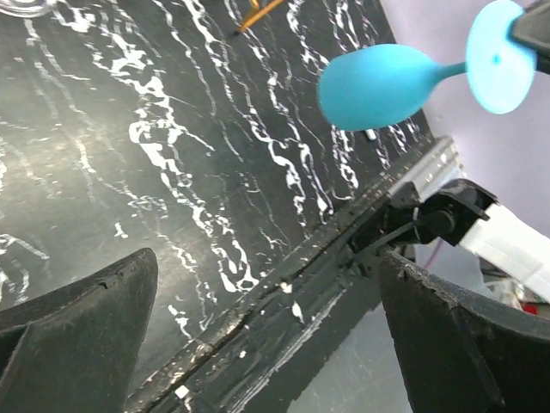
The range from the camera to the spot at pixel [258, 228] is 0.441 meters.
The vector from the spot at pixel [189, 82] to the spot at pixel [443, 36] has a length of 0.505 meters.
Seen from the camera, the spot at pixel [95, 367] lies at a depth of 0.095 meters.
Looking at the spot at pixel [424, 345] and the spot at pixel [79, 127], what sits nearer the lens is the spot at pixel [424, 345].
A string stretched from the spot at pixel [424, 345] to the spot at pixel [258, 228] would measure 0.344 meters.
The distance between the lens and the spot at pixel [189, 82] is 0.405 meters.
